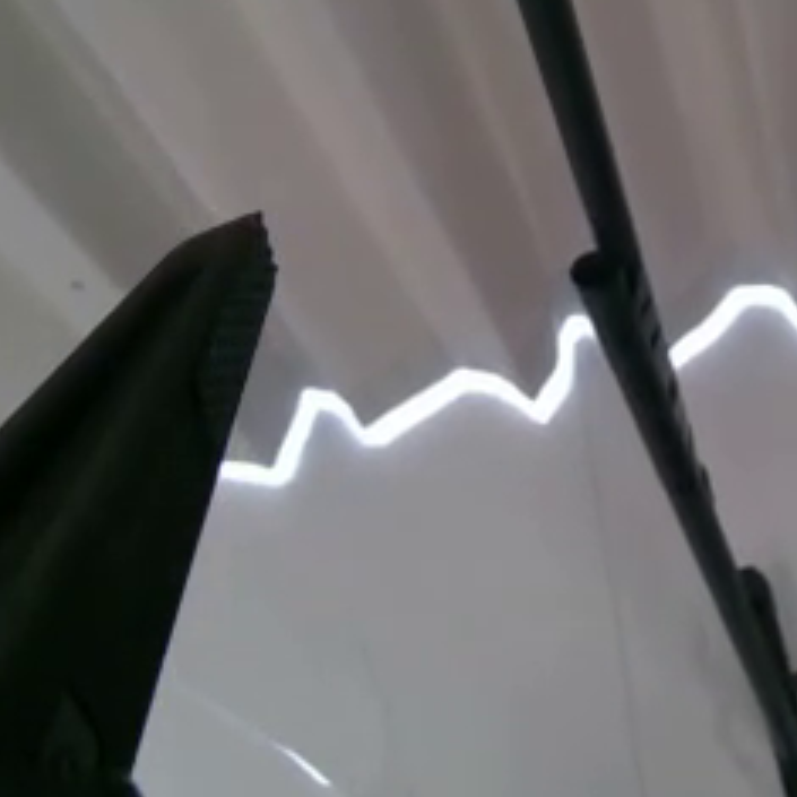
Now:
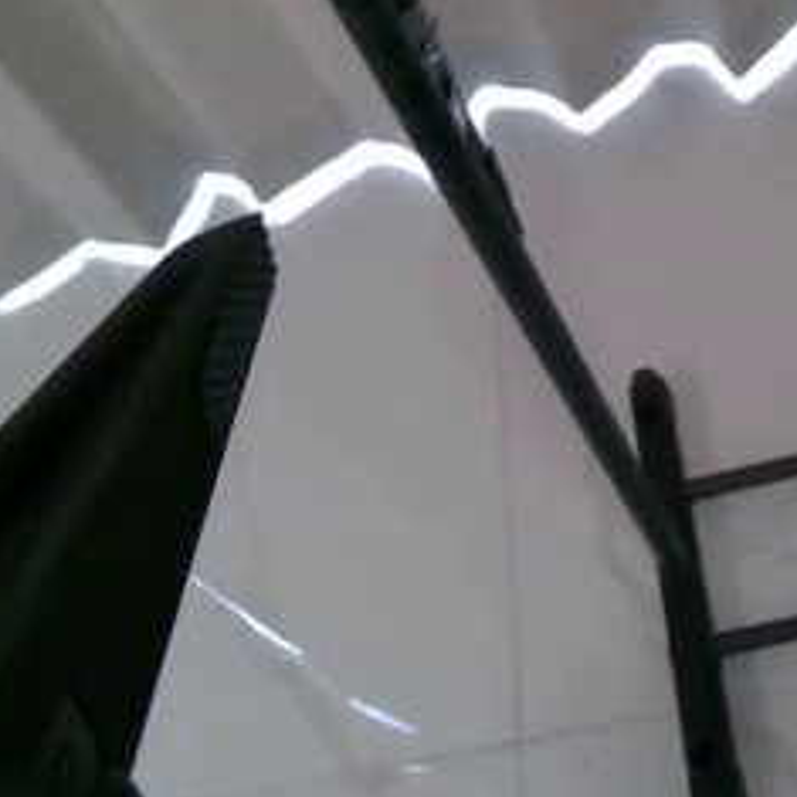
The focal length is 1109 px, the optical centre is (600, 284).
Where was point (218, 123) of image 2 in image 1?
[327, 353]
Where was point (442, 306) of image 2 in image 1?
[550, 510]
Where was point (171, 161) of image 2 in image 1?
[287, 369]
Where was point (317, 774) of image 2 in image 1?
out of view
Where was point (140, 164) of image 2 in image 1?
[260, 374]
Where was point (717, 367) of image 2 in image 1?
out of view
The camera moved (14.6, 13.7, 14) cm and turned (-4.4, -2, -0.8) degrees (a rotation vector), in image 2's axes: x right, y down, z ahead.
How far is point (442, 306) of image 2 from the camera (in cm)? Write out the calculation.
In image 1: (550, 510)
Lens distortion: small
Corrected for the turn = (550, 510) rotated by (4.4, 2, 0.8) degrees = (587, 422)
Parallax in x = 587 - 442 = 145 px
Pixels from centre = 587 - 600 = -13 px
Depth = (focal length * move right - pixels from centre * move ahead) / parallax = (1109 * 14.6 - (-13) * 14) / 145 = (16191.4 - (-182)) / 145 = 16373.4 / 145 = 112.9 cm
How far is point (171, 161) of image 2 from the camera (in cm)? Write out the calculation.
In image 1: (287, 369)
Lens distortion: small
Corrected for the turn = (287, 369) rotated by (4.4, 2, 0.8) degrees = (329, 279)
Parallax in x = 329 - 171 = 158 px
Pixels from centre = 329 - 600 = -271 px
Depth = (focal length * move right - pixels from centre * move ahead) / parallax = (1109 * 14.6 - (-271) * 14) / 158 = (16191.4 - (-3794)) / 158 = 19985.4 / 158 = 126.5 cm
